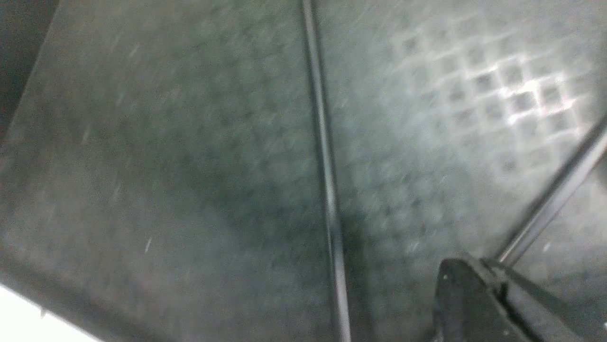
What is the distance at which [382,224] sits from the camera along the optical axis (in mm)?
170

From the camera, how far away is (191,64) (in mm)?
173

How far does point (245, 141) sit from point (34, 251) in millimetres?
107

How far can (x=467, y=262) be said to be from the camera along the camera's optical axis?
0.106 meters

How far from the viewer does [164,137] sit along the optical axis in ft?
0.582

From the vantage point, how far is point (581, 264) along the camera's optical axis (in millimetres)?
162

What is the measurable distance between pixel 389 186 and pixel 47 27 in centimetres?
15.5

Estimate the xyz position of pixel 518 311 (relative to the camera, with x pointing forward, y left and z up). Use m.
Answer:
(0.088, -0.042, -0.027)

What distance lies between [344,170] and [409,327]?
0.224 ft

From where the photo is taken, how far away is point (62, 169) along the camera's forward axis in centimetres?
18.5

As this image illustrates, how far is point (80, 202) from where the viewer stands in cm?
18.6

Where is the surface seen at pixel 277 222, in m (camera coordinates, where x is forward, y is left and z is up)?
(0.175, 0.014, -0.018)

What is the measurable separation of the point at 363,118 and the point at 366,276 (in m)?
0.063

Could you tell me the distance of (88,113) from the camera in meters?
0.181

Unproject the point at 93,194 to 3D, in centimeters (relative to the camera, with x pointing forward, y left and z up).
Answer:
(18.4, 9.3, -0.6)

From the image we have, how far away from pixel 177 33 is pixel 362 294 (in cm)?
12.8

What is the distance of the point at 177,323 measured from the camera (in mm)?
186

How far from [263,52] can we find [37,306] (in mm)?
147
